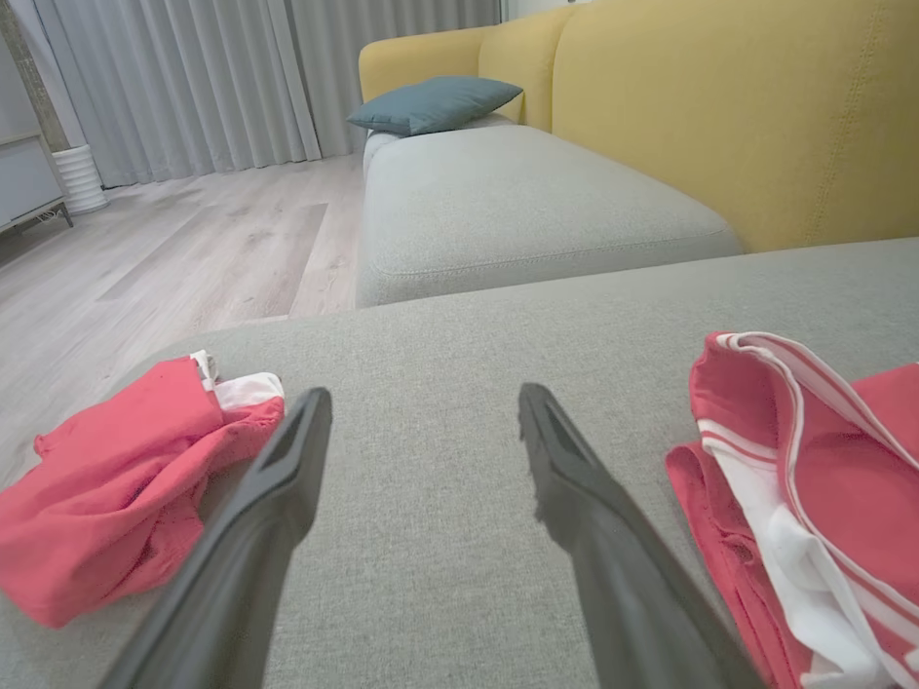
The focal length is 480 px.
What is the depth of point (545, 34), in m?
1.508
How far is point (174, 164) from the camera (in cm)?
353.2
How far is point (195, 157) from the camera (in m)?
3.521
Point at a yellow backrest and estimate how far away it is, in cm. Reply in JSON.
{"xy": [827, 105], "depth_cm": 55.4}
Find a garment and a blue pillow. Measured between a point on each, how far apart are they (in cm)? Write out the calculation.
Garment: pixel (87, 531), depth ≈ 20.3 cm
Blue pillow: pixel (425, 107), depth ≈ 158.0 cm
Difference across the image ≈ 93.2 cm
Depth difference = 158.0 − 20.3 = 137.7 cm
Straight-line distance = √(difference across the image² + depth difference²) = √(93.2² + 137.7²) = 166.3 cm
